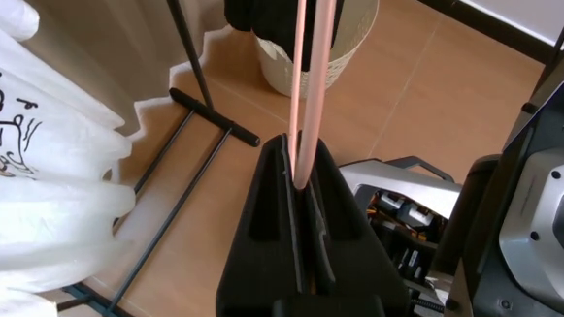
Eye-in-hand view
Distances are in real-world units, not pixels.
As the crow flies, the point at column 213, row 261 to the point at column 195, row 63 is 0.659 m.
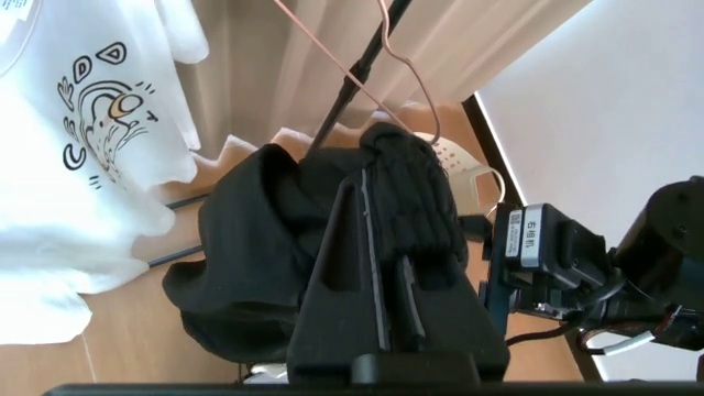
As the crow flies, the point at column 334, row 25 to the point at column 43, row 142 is 0.648 m.
